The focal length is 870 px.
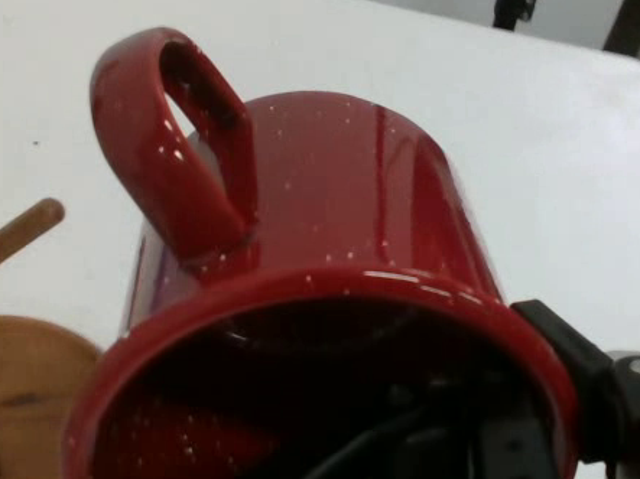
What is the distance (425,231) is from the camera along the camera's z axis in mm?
149

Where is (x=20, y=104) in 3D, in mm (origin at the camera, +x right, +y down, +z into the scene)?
(-177, -80, 537)

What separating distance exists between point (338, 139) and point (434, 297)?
0.06 m

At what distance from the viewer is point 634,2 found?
1.33 metres

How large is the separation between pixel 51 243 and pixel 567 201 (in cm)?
29.9

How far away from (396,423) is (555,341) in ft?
0.14

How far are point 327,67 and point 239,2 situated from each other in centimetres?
8.3

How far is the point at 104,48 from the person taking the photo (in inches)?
22.50

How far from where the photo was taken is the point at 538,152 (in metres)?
0.55

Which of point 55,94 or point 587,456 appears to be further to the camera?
point 55,94

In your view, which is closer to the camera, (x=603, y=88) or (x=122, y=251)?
(x=122, y=251)

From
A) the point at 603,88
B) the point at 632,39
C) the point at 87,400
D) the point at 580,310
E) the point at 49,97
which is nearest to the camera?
the point at 87,400

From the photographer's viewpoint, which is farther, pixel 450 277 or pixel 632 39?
pixel 632 39

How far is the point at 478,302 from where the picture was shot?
135 mm

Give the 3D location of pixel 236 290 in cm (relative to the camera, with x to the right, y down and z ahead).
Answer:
(-1.2, 0.8, 12.9)

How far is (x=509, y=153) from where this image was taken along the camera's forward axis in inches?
21.53

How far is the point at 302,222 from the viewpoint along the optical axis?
14.4 centimetres

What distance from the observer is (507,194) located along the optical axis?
0.53m

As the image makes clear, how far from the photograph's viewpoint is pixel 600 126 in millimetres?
567

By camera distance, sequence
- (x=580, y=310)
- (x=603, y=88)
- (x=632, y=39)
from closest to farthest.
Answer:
(x=580, y=310) < (x=603, y=88) < (x=632, y=39)

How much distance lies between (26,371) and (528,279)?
267 mm

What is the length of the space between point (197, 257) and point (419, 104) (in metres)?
0.44

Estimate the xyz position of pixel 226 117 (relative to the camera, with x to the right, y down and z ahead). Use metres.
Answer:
(-0.020, -0.026, 0.187)
